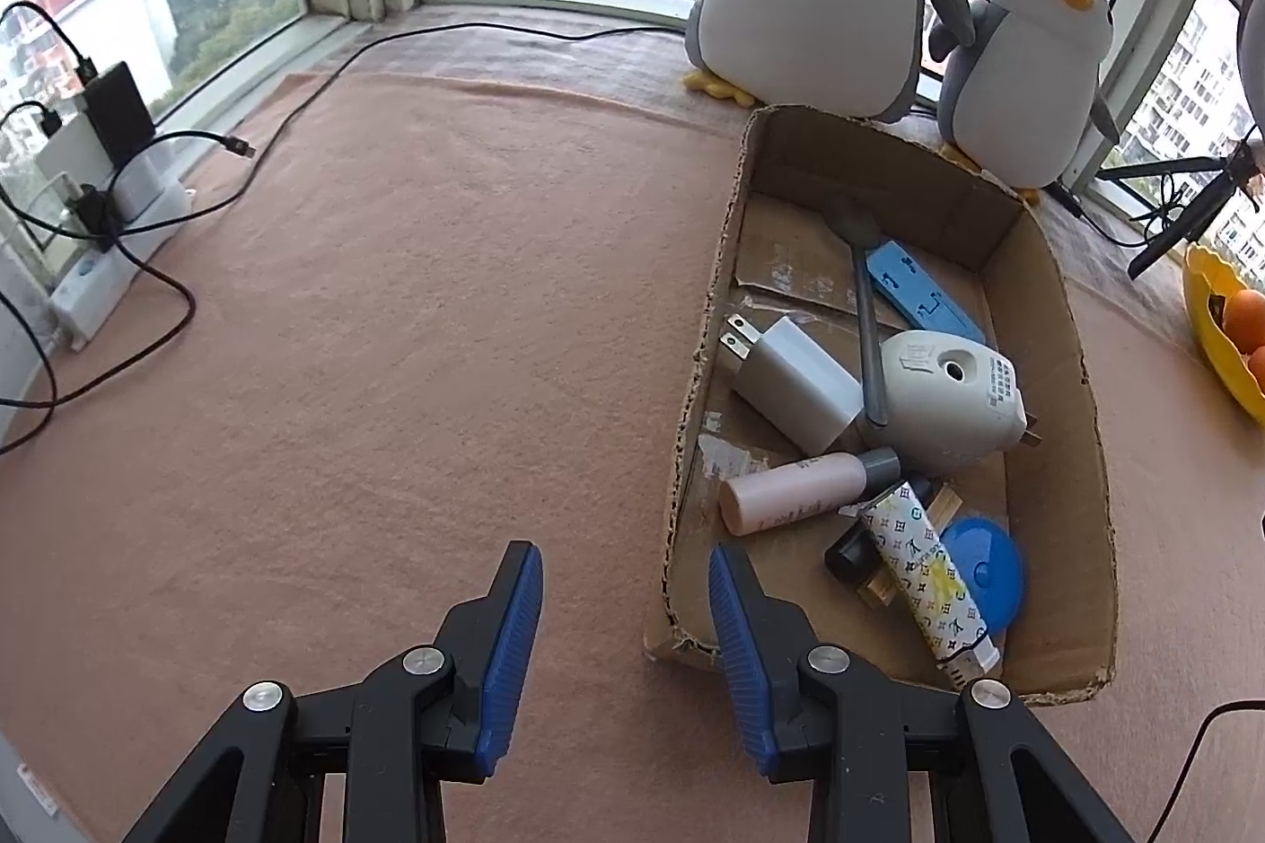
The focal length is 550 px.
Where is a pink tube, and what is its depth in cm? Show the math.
Position in the image: (794, 497)
Endpoints: (802, 460), (817, 514)
Span in the image = sqrt((817 - 802)^2 + (514 - 460)^2) = 56 px
Real span: about 2.0 cm
Depth = focal length * real span / span in the image = 550 * 2.0 / 56 = 19.6 cm
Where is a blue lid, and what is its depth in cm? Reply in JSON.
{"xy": [991, 566], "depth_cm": 17.8}
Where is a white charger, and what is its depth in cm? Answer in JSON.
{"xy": [794, 376], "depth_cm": 19.2}
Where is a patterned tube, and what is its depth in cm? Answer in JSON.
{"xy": [927, 570], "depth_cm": 16.5}
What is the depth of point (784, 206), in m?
0.285
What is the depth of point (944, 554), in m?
0.166
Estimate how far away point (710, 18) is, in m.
0.317
